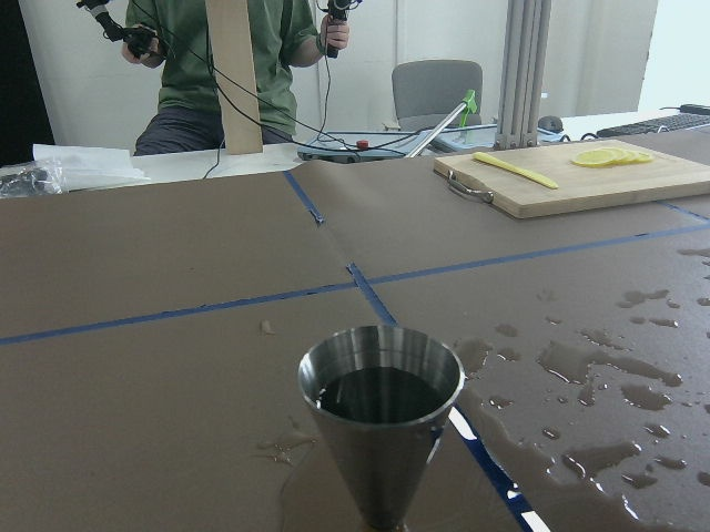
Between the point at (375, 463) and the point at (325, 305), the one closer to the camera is the point at (375, 463).
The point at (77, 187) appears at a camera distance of 1069 mm.
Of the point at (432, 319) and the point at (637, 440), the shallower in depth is the point at (637, 440).
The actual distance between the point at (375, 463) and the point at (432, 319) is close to 245 mm.
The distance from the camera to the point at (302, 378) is 153 mm.
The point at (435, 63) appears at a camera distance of 2369 mm.
